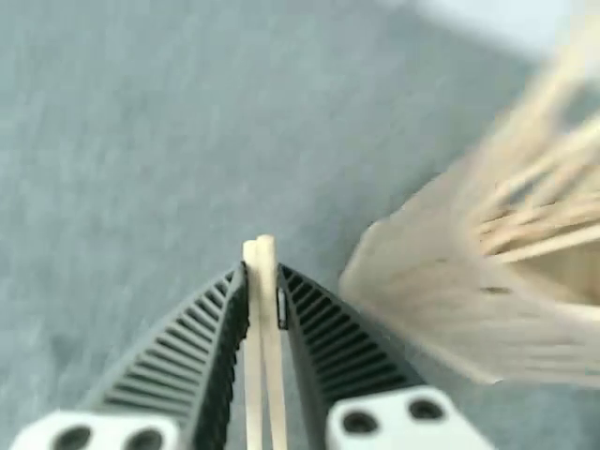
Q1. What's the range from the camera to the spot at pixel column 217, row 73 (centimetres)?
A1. The camera is 34.0 cm from the spot at pixel column 217, row 73.

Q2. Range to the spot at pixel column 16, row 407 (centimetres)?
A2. 25.3 cm, roughly.

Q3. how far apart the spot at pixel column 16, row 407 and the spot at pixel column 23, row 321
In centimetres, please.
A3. roughly 5.1 cm

